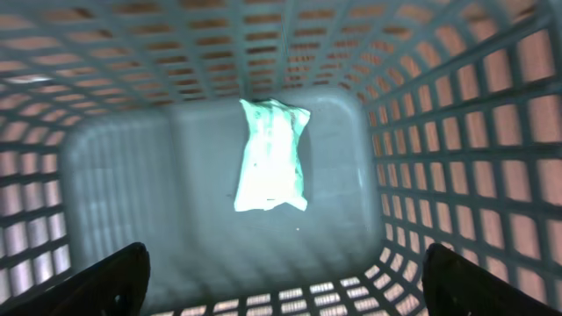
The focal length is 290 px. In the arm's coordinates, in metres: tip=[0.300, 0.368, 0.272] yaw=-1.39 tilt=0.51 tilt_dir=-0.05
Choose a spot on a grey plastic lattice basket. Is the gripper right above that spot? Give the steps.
Grey plastic lattice basket: pixel (422, 77)
Where the gripper would land: (255, 196)
Gap right in the picture ≈ 0.138 m
Gap up in the picture ≈ 0.110 m
Picture right, in the arm's axes = (cos(yaw), sin(yaw)) = (cos(-1.39), sin(-1.39)) = (0.180, -0.984)
Picture up, in the arm's axes = (-sin(yaw), cos(yaw)) = (0.984, 0.180)
Move = gap right × picture right + gap up × picture up = 0.138 × (0.180, -0.984) + 0.110 × (0.984, 0.180) = (0.133, -0.116) m
Target = tip + move = (0.300, 0.368) + (0.133, -0.116) = (0.433, 0.252) m
Length of the move = √(0.133² + (-0.116)²) = 0.176 m
Lined up (within 0.02 m)? 0.176 ≥ 0.02, so no
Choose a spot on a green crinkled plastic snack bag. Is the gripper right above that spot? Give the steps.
Green crinkled plastic snack bag: pixel (272, 181)
Where the gripper would land: (255, 196)
Gap right in the picture ≈ 0.018 m
Gap up in the picture ≈ 0.017 m
Picture right, in the arm's axes = (cos(yaw), sin(yaw)) = (cos(-1.39), sin(-1.39)) = (0.180, -0.984)
Picture up, in the arm's axes = (-sin(yaw), cos(yaw)) = (0.984, 0.180)
Move = gap right × picture right + gap up × picture up = 0.018 × (0.180, -0.984) + 0.017 × (0.984, 0.180) = (0.020, -0.015) m
Target = tip + move = (0.300, 0.368) + (0.020, -0.015) = (0.320, 0.353) m
Length of the move = √(0.020² + (-0.015)²) = 0.025 m
Lined up (within 0.02 m)? 0.025 ≥ 0.02, so no
